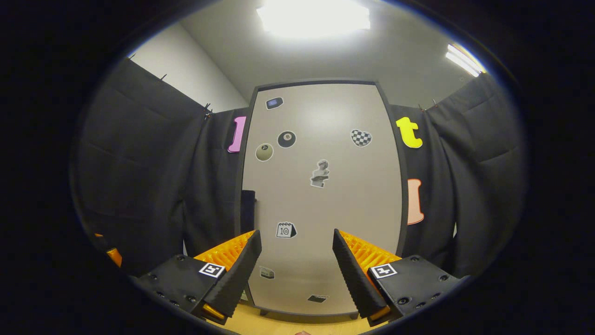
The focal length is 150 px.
camera depth of the surface at 307,188 ... 29.5 centimeters
depth of the surface at 280,277 ... 26.1 centimeters
the surface at 182,174 camera depth ... 80.8 centimeters
the surface at 378,190 distance from lens ... 26.4 centimeters
lens-to-surface at 262,219 distance ... 29.7 centimeters
